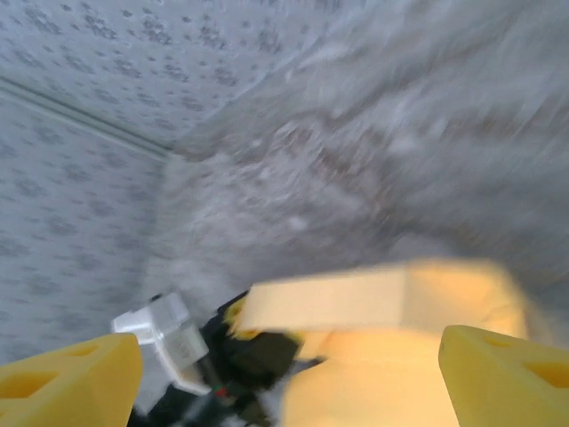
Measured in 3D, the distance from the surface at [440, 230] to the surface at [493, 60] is 161 mm.
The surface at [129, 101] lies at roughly 708 mm from the camera.
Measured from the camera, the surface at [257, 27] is 510 mm away.
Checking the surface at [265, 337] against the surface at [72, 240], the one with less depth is the surface at [265, 337].
